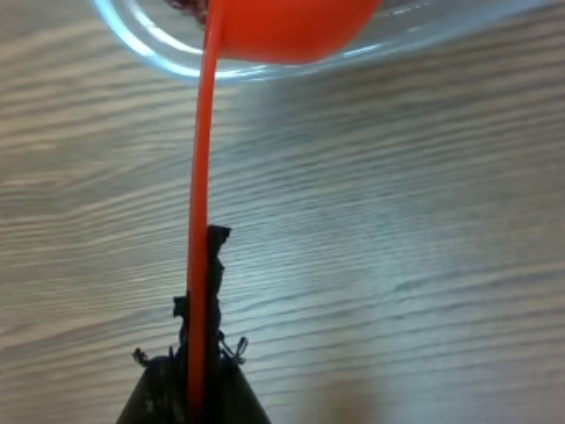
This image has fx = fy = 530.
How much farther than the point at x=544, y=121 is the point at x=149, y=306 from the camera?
6.3cm more distance.
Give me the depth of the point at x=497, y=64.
I'd estimate 23.2cm.
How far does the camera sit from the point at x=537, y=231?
Depth: 26.9cm.
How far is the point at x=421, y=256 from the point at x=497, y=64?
I'd say 9.8cm.
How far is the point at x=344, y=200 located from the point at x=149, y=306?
Approximately 13.0cm.
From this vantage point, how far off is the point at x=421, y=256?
Maybe 27.9cm.
